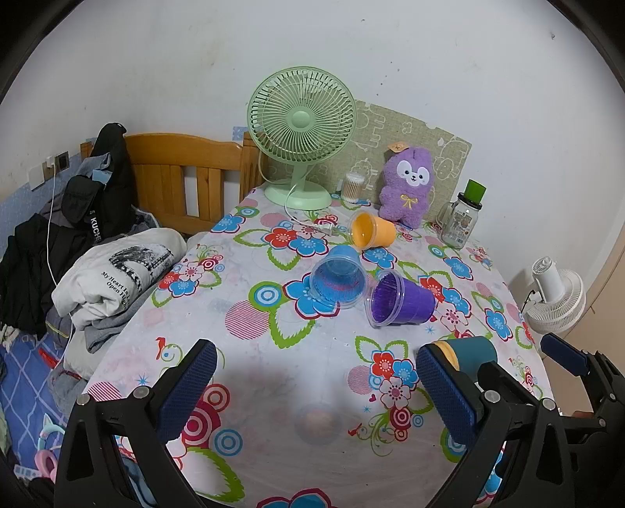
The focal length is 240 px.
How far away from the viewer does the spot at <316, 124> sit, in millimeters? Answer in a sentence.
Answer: In this image, the depth of the spot at <316, 124> is roughly 396 mm.
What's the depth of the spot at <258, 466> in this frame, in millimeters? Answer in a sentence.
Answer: Relative to the camera, the spot at <258, 466> sits at a depth of 160 mm.
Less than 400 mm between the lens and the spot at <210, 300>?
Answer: Yes
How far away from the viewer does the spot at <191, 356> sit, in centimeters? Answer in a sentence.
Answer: Along the camera's viewing axis, the spot at <191, 356> is 8.9 cm out.
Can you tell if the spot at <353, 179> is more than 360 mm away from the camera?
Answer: Yes
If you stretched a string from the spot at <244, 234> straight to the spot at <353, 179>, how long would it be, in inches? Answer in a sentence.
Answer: As the crow flies, the spot at <244, 234> to the spot at <353, 179> is 13.5 in.
